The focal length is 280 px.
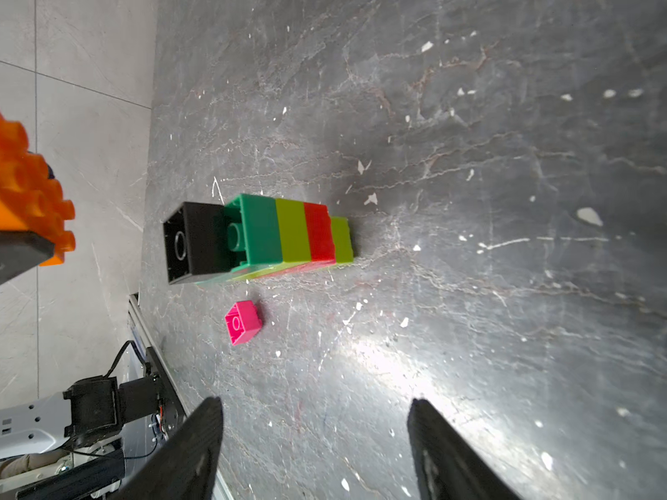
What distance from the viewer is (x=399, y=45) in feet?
0.605

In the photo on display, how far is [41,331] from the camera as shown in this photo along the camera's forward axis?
0.596 metres

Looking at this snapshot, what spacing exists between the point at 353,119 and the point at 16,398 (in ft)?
3.015

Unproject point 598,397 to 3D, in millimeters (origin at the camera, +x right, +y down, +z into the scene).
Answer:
(112, 58, 124)

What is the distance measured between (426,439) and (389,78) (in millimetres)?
191

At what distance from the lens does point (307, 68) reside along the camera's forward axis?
0.243 metres

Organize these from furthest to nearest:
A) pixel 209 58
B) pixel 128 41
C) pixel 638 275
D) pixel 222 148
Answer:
pixel 128 41
pixel 209 58
pixel 222 148
pixel 638 275

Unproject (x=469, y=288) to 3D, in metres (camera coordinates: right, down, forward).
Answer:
(0.074, 0.020, 0.157)

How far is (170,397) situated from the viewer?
0.460m

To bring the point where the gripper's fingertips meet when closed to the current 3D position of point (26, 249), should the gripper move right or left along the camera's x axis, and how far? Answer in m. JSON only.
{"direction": "left", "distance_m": 0.109}

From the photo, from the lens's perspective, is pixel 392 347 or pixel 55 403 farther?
pixel 55 403

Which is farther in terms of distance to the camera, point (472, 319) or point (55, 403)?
point (55, 403)

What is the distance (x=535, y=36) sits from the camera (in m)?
0.137

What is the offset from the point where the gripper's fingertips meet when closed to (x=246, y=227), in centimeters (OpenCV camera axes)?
(-3.6, -6.1, 3.4)

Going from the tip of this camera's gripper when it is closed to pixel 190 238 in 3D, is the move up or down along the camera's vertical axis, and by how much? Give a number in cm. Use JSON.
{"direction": "up", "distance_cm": 5.6}

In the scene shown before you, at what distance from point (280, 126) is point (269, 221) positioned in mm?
164

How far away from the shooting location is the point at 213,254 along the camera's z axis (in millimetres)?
130

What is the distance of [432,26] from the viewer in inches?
6.68

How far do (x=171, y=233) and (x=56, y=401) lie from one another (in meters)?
0.463

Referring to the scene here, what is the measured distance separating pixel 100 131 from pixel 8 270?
66.1cm

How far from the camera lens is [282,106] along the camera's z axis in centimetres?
26.7

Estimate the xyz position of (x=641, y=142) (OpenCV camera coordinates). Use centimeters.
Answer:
(12.0, -3.9, 11.5)

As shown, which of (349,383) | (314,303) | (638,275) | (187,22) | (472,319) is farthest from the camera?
(187,22)

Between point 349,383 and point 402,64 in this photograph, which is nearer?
point 402,64

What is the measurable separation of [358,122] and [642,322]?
0.585ft

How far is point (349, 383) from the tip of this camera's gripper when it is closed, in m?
0.128

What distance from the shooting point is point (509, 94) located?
14.4 centimetres
